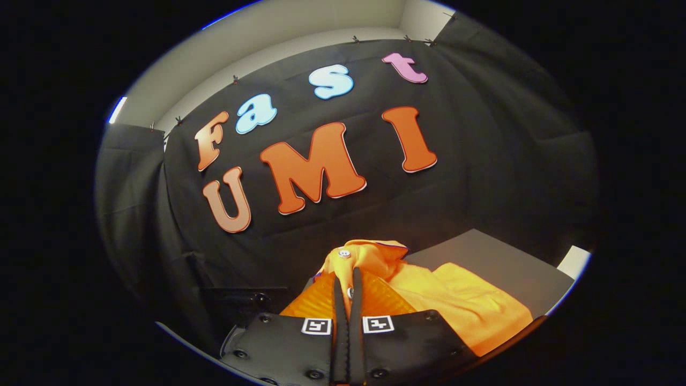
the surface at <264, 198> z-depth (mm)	682
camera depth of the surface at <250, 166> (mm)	674
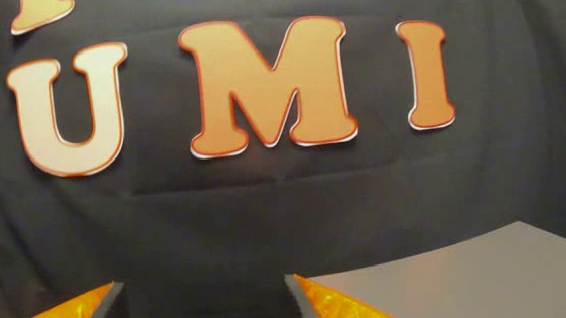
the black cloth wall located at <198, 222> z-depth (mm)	701
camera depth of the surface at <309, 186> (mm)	734
